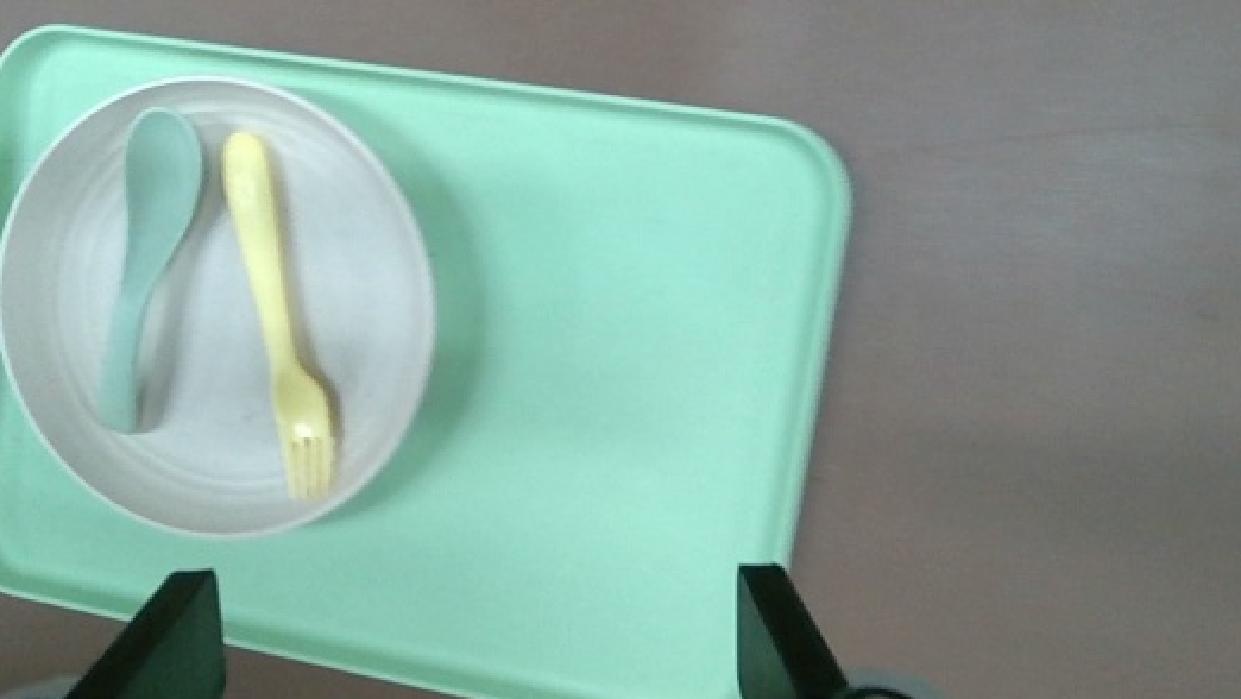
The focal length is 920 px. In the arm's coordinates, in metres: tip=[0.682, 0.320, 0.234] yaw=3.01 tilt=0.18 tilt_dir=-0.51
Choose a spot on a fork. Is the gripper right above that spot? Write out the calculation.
Fork: pixel (300, 400)
Where the gripper would land: (599, 364)
Gap right in the image ≈ -0.130 m
Gap up in the image ≈ -0.016 m
Image right, in the arm's axes = (cos(yaw), sin(yaw)) = (cos(3.01), sin(3.01)) = (-0.991, 0.131)
Image up, in the arm's axes = (-sin(yaw), cos(yaw)) = (-0.131, -0.991)
Move = gap right × image right + gap up × image up = -0.130 × (-0.991, 0.131) + (-0.016) × (-0.131, -0.991) = (0.131, -0.001) m
Target = tip + move = (0.682, 0.320) + (0.131, -0.001) = (0.813, 0.319) m
Length of the move = √(0.131² + (-0.001)²) = 0.131 m
Lined up (within 0.02 m)? 0.131 ≥ 0.02, so no
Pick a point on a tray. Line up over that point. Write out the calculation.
Tray: pixel (638, 253)
Where the gripper would land: (599, 364)
Gap right in the image ≈ 0.016 m
Gap up in the image ≈ 0.047 m
Image right, in the arm's axes = (cos(yaw), sin(yaw)) = (cos(3.01), sin(3.01)) = (-0.991, 0.131)
Image up, in the arm's axes = (-sin(yaw), cos(yaw)) = (-0.131, -0.991)
Move = gap right × image right + gap up × image up = 0.016 × (-0.991, 0.131) + 0.047 × (-0.131, -0.991) = (-0.022, -0.044) m
Target = tip + move = (0.682, 0.320) + (-0.022, -0.044) = (0.660, 0.276) m
Length of the move = √((-0.022)² + (-0.044)²) = 0.049 m
Lined up already (within 0.02 m)? 0.049 ≥ 0.02, so no
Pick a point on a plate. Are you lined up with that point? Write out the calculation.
Plate: pixel (198, 471)
Where the gripper would land: (599, 364)
Gap right in the image ≈ -0.182 m
Gap up in the image ≈ -0.051 m
Image right, in the arm's axes = (cos(yaw), sin(yaw)) = (cos(3.01), sin(3.01)) = (-0.991, 0.131)
Image up, in the arm's axes = (-sin(yaw), cos(yaw)) = (-0.131, -0.991)
Move = gap right × image right + gap up × image up = -0.182 × (-0.991, 0.131) + (-0.051) × (-0.131, -0.991) = (0.187, 0.027) m
Target = tip + move = (0.682, 0.320) + (0.187, 0.027) = (0.869, 0.347) m
Length of the move = √(0.187² + 0.027²) = 0.189 m
Lined up (within 0.02 m)? 0.189 ≥ 0.02, so no
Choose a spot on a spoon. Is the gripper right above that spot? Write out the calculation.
Spoon: pixel (162, 162)
Where the gripper would land: (599, 364)
Gap right in the image ≈ -0.183 m
Gap up in the image ≈ 0.088 m
Image right, in the arm's axes = (cos(yaw), sin(yaw)) = (cos(3.01), sin(3.01)) = (-0.991, 0.131)
Image up, in the arm's axes = (-sin(yaw), cos(yaw)) = (-0.131, -0.991)
Move = gap right × image right + gap up × image up = -0.183 × (-0.991, 0.131) + 0.088 × (-0.131, -0.991) = (0.170, -0.111) m
Target = tip + move = (0.682, 0.320) + (0.170, -0.111) = (0.852, 0.209) m
Length of the move = √(0.170² + (-0.111)²) = 0.203 m
Lined up (within 0.02 m)? 0.203 ≥ 0.02, so no
